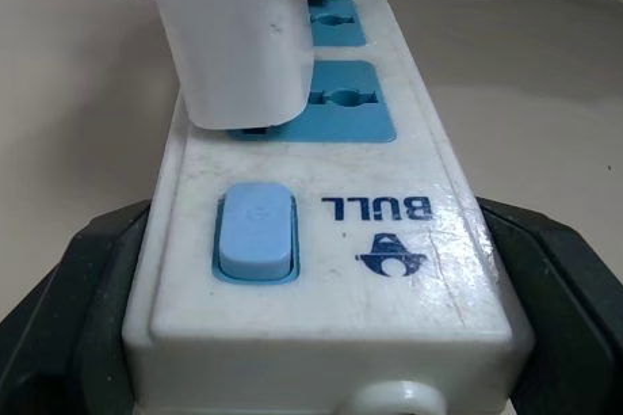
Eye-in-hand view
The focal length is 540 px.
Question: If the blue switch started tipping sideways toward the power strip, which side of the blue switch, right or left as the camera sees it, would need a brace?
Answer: right

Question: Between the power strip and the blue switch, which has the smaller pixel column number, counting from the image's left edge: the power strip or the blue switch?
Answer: the blue switch

